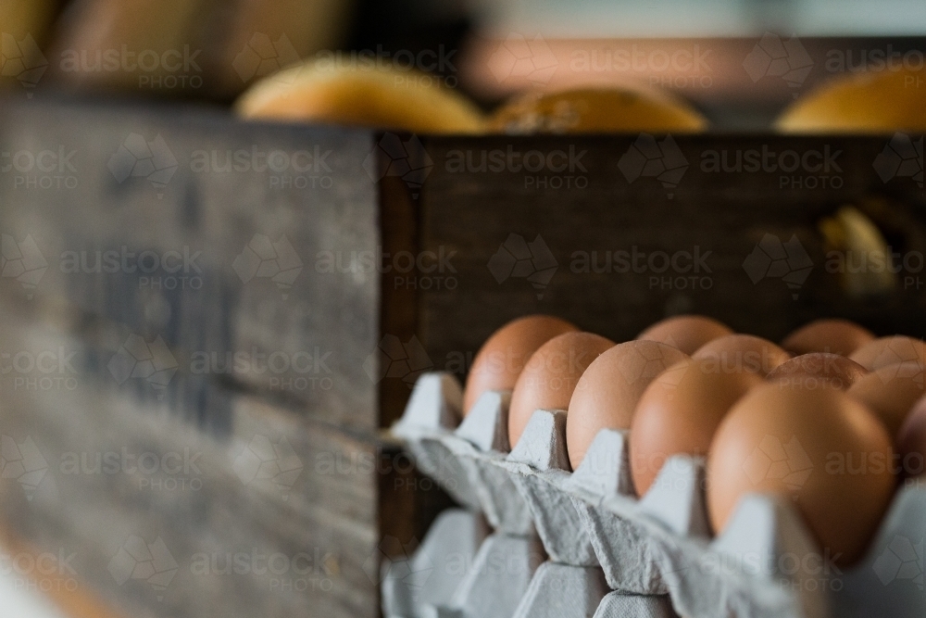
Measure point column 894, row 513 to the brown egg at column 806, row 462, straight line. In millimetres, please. Approximately 27mm.
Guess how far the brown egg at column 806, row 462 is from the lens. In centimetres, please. The depth is 39.0cm.
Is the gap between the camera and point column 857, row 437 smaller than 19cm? nope
